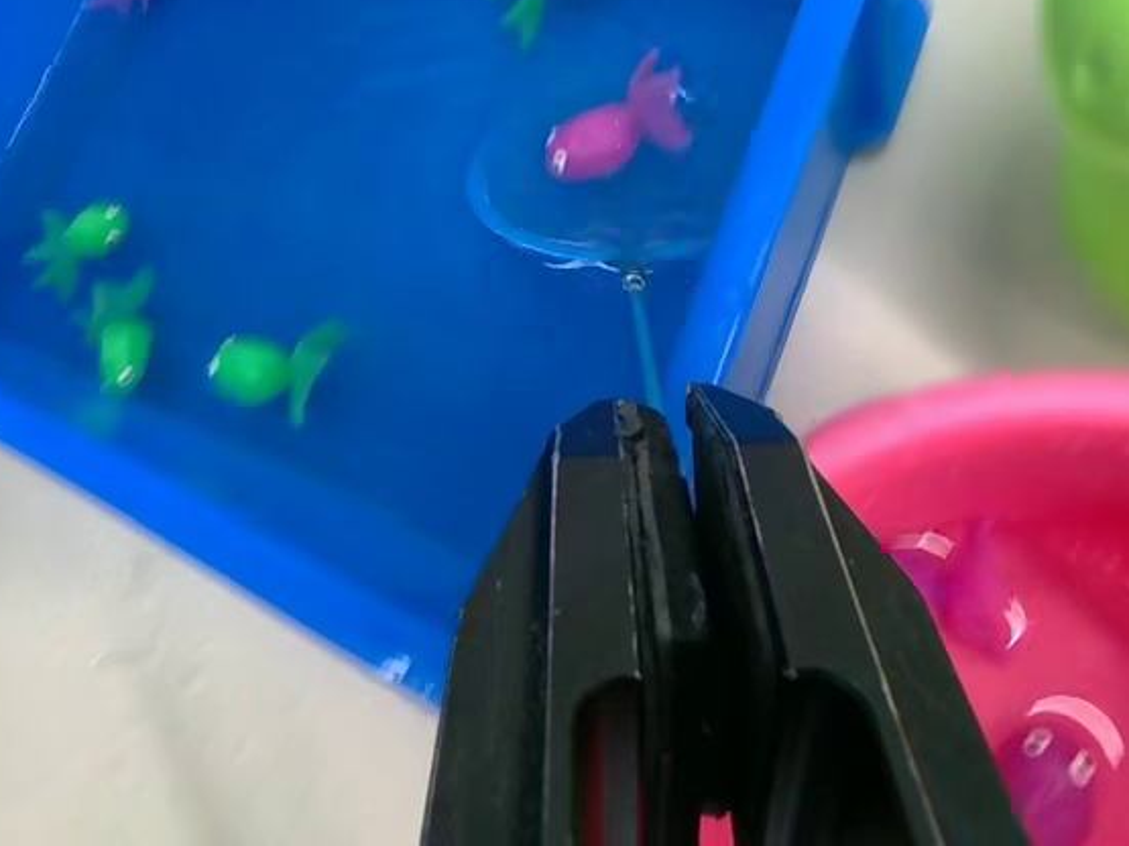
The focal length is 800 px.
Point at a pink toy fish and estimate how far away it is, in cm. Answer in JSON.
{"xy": [590, 145], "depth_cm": 19.5}
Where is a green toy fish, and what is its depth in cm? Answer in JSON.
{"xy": [251, 369], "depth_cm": 20.8}
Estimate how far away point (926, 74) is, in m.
0.203
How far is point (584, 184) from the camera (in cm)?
20.0
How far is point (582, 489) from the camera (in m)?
0.068
